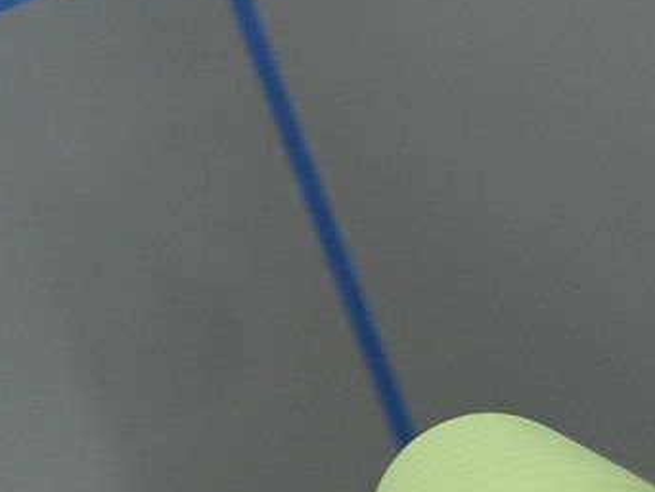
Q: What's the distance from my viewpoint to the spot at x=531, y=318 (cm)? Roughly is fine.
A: 37 centimeters
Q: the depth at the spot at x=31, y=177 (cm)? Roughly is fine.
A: 38 centimeters
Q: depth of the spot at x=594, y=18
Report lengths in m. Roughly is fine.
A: 0.37 meters
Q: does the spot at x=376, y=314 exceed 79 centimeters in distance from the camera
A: no
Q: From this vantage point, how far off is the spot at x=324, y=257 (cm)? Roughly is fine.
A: 37 centimeters
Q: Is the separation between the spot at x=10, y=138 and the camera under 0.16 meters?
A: no
